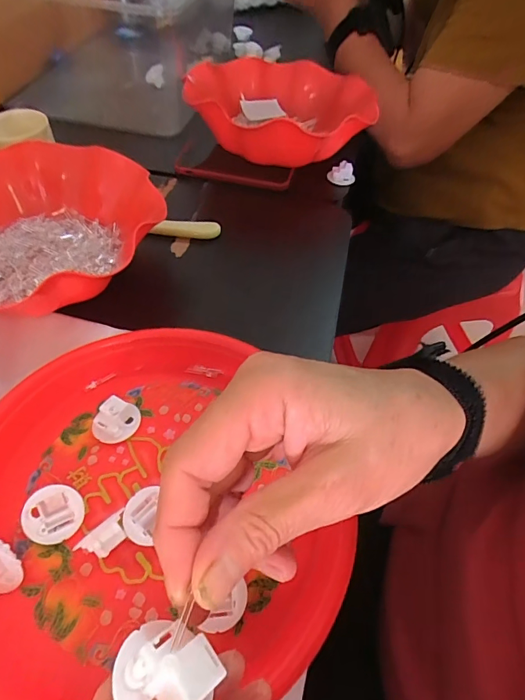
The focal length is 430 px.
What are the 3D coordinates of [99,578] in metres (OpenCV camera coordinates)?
(-0.095, 0.133, 0.248)

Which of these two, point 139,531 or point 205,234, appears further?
point 205,234

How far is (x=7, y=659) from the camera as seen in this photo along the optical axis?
0.217 m

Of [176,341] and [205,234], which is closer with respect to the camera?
[176,341]

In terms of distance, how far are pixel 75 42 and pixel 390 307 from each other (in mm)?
688

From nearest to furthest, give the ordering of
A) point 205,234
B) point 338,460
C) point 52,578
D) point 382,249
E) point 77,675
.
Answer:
1. point 338,460
2. point 77,675
3. point 52,578
4. point 205,234
5. point 382,249

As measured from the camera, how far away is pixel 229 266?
0.470 metres

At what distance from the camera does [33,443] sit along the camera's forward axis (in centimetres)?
29.8

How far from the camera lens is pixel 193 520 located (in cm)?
14.5

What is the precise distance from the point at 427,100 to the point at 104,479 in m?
0.558

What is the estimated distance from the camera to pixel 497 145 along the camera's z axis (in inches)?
23.45

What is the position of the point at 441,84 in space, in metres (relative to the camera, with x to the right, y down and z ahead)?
(0.215, -0.318, 0.513)

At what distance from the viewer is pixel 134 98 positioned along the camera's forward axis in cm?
61.4

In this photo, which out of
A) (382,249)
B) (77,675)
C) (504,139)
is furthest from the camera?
(382,249)

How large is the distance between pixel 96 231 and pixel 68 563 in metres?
0.306

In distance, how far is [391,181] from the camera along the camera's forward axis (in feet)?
2.343

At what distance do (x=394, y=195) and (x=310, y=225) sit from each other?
0.310 metres

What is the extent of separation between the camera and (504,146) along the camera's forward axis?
23.45 inches

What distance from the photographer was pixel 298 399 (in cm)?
15.0

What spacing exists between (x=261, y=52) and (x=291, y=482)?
0.793 meters

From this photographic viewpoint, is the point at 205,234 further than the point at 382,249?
No

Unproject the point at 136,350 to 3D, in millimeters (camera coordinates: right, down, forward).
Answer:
(-96, 1, 326)

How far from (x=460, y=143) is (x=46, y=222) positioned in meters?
0.553
